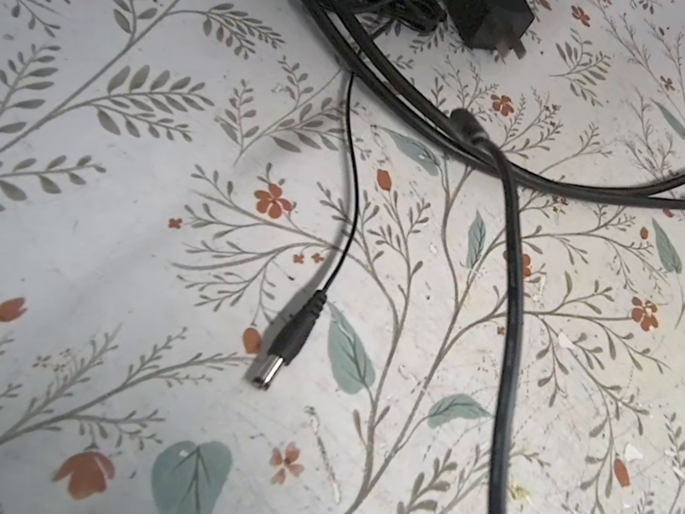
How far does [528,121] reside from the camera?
0.29 metres

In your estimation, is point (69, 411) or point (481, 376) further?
point (481, 376)

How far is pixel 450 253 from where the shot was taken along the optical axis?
236 mm

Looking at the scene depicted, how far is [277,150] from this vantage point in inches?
9.17

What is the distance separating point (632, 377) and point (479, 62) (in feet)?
0.57

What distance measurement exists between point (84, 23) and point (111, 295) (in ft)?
0.33

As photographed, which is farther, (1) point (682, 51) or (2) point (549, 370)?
(1) point (682, 51)

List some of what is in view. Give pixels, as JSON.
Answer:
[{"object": "thin black cable", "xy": [513, 360]}]

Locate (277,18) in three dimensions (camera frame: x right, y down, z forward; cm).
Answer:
(-2.5, -9.8, 26.4)

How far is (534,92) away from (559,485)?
0.20 meters

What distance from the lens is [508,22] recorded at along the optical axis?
11.30 inches

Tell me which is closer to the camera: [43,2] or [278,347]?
[278,347]

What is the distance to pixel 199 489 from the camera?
175 mm

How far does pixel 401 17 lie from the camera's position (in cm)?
28.5

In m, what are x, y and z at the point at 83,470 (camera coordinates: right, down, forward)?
(-0.063, 0.051, 0.171)

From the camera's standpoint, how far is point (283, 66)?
0.829 feet

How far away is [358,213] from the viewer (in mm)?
225

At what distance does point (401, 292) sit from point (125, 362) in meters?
0.09
